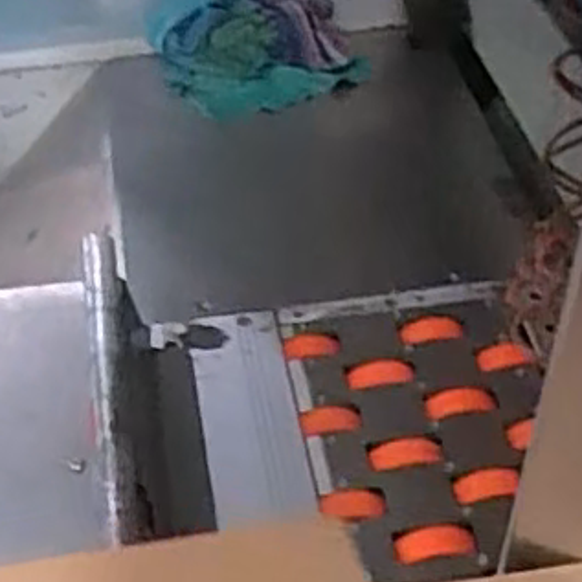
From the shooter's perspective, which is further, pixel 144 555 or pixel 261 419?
pixel 261 419

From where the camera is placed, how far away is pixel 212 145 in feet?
5.142

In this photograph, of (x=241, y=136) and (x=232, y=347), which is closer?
(x=232, y=347)

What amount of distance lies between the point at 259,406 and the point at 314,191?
515mm

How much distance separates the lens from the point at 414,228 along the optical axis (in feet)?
5.124

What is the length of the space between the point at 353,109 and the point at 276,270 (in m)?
0.274

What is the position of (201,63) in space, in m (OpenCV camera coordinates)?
(-0.126, -0.319, 1.486)

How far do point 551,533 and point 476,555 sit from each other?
15.1 cm

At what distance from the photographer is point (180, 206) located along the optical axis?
1592 millimetres

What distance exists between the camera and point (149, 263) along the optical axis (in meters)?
1.566

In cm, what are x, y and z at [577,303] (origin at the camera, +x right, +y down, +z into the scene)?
(18.7, 0.8, 71.4)

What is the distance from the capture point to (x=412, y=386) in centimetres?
113.8

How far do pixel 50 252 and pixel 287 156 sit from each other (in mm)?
394

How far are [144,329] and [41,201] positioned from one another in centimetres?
49.4

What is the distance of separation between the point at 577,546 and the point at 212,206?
0.888 metres

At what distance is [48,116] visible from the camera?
159.0 centimetres

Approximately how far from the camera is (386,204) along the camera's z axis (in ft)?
5.080

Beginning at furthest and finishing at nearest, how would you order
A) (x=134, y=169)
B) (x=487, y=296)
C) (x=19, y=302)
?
(x=134, y=169)
(x=487, y=296)
(x=19, y=302)

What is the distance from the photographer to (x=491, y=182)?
4.737 feet

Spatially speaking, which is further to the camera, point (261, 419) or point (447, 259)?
point (447, 259)

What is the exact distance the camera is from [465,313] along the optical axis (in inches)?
48.96

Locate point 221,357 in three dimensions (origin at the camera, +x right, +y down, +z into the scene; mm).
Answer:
(-75, 69, 1157)

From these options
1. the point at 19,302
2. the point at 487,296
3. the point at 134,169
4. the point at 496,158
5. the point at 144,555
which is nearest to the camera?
the point at 144,555
